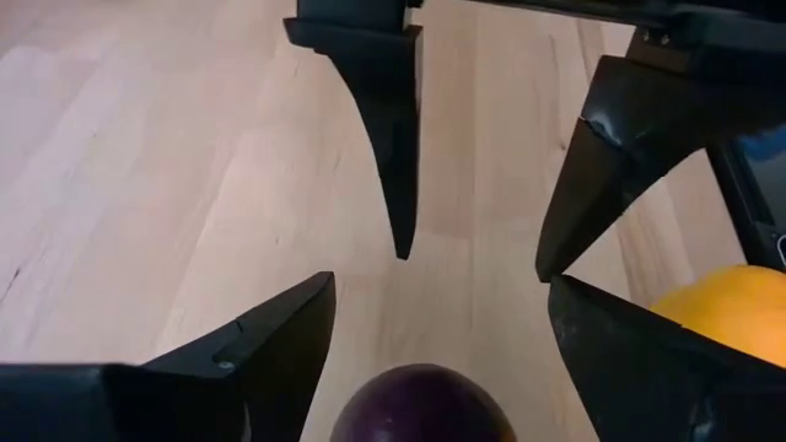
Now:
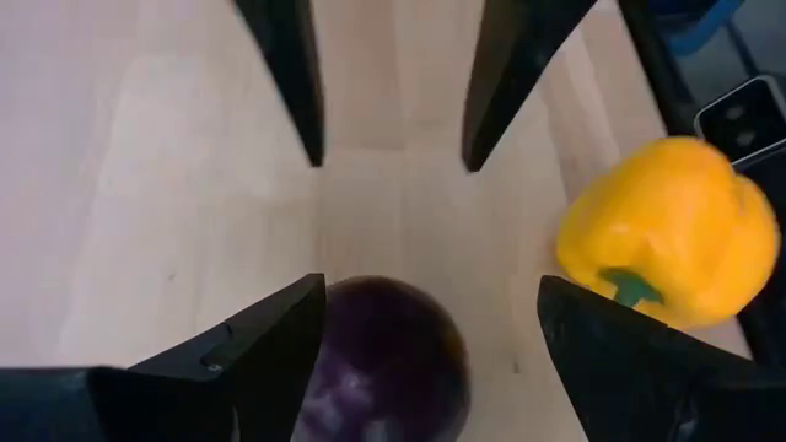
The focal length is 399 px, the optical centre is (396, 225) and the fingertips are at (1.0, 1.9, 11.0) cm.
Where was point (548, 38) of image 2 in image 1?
[637, 180]
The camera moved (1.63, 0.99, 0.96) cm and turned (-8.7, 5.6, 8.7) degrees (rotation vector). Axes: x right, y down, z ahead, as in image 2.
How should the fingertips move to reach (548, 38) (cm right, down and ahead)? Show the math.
In image 1: (637, 180)
Lens distortion: small
With the camera's turn undone = (637, 180) rotated by (8.7, -5.6, -8.7) degrees = (580, 88)
Parallax in y = 88 - 38 = 50 px
Pixels from centre = 88 - 225 = -137 px
Depth = (focal length · move down - pixels from centre · move ahead) / parallax = (399 · 0.99 - (-137) · 0.96) / 50 = (395.01 - (-131.52)) / 50 = 526.53 / 50 = 10.5 cm
Right of the camera = (x - centre x) · depth / focal length = (548 - 396) · 10.5 / 399 = 4.0 cm
Down from the camera = (y - centre y) · depth / focal length = (38 - 225) · 10.5 / 399 = -4.9 cm
Offset = (right, down, depth) - fingertips = (4.0, -4.9, 10.5) - (1.0, 1.9, 11.0) = (3.0, -6.8, -0.5) cm
Is that point where the fingertips would close? no
